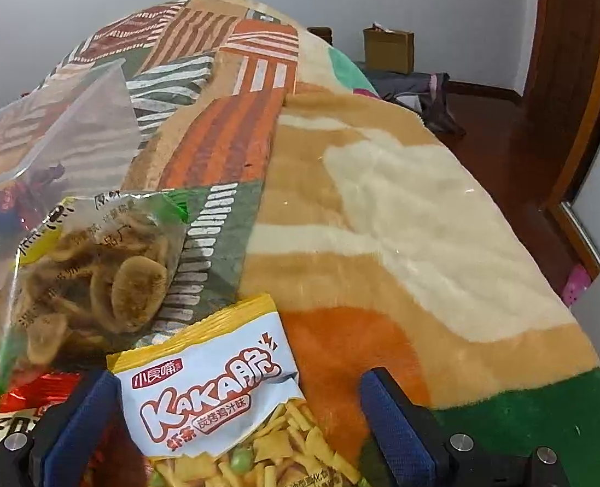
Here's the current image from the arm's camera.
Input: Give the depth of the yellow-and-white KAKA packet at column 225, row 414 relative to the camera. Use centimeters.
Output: Looks like 8.9cm.
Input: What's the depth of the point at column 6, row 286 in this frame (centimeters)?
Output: Maybe 8.2cm.
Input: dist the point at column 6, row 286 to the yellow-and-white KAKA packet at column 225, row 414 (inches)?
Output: Around 3.4in.
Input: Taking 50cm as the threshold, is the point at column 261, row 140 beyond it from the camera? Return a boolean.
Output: False
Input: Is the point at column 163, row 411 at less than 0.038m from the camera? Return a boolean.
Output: False
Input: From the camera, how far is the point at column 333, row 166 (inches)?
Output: Approximately 8.4in.
